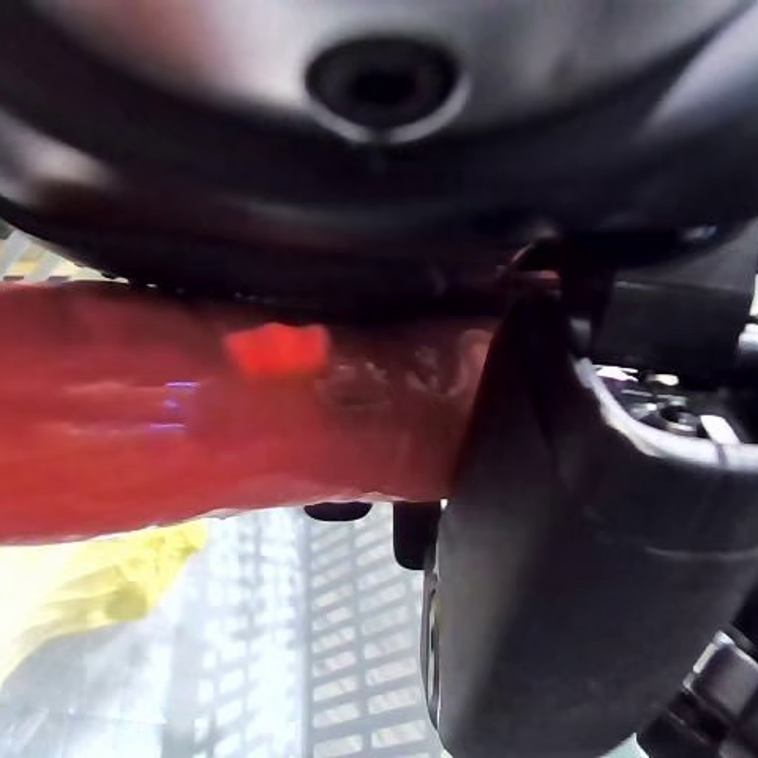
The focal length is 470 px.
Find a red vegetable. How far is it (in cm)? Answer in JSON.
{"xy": [97, 408], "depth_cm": 6.4}
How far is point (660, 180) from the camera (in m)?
0.047
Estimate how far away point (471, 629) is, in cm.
6.8
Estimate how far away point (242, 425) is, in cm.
6.9
